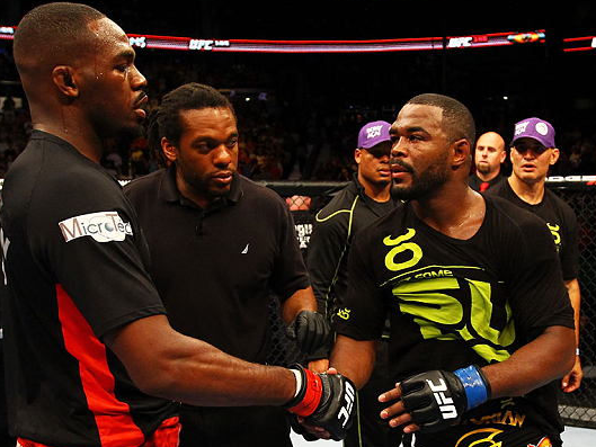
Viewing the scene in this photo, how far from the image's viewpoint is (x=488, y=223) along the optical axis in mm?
2059

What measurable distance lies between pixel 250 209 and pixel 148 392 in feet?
3.51

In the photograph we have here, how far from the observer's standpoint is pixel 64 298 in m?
1.39

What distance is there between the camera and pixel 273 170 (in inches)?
513

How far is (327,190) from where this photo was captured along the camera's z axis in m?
4.49

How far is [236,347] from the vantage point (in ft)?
7.24

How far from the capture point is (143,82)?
1.58 m

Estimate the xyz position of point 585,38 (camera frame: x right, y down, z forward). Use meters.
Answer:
(6.38, -4.10, 16.11)

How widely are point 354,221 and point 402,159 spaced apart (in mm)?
1221

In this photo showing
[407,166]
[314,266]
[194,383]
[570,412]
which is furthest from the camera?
[570,412]

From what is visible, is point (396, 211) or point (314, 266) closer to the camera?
point (396, 211)

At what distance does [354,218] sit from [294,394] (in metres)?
1.83

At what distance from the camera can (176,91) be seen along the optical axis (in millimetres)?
2440

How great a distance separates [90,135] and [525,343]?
4.25 ft

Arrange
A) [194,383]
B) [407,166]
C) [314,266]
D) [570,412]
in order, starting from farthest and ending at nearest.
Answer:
[570,412] → [314,266] → [407,166] → [194,383]

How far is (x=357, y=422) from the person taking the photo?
10.6ft

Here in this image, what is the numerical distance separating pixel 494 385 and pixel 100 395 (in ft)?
3.23

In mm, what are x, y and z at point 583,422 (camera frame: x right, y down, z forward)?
(1850, 1295, 4693)

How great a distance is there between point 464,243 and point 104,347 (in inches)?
42.0

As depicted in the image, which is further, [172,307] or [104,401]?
[172,307]

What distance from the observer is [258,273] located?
228 cm

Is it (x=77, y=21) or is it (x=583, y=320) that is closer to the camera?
(x=77, y=21)

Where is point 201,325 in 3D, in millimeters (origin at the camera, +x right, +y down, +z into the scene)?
(-298, 316, 2194)
